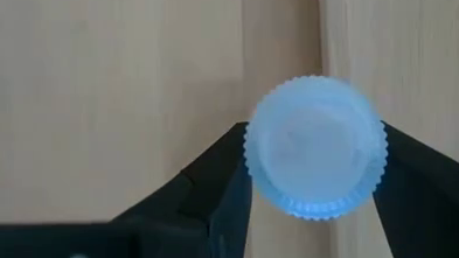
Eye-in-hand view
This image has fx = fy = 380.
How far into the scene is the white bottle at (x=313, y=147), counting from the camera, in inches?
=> approx. 3.3 in
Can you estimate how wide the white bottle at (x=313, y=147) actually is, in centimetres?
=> approx. 3.2 cm
